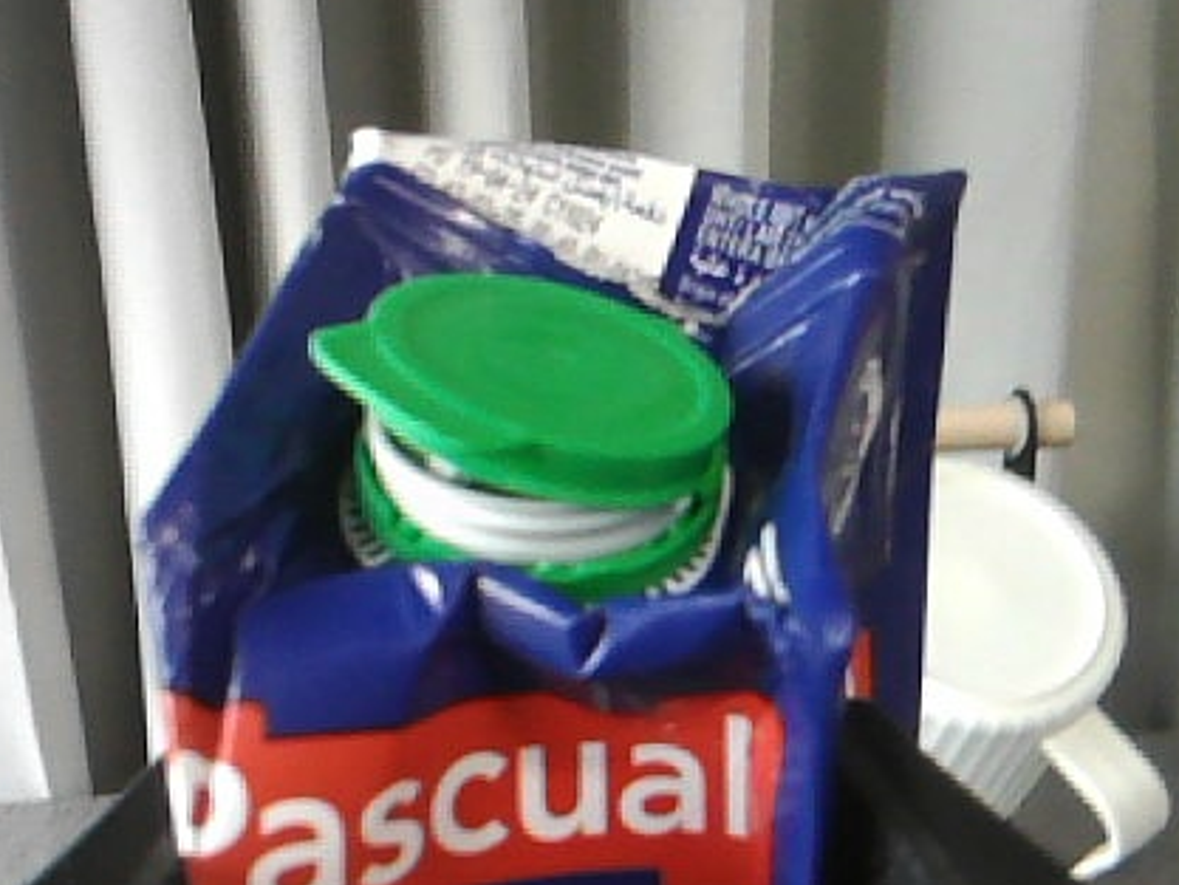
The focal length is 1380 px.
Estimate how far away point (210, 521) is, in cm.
9.1
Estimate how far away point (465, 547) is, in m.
0.094
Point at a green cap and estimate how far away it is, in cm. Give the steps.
Position in the image: (558, 391)
Endpoints: (319, 333), (725, 435)
Size in the image = √((725 − 319)² + (435 − 333)²) = 419 px
True size ≈ 2.9 cm
Distance = focal length × true size / size in the image = 1380 × 2.9 / 419 = 9.6 cm
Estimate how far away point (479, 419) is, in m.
0.091
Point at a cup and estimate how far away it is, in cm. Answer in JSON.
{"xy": [1022, 600], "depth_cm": 33.4}
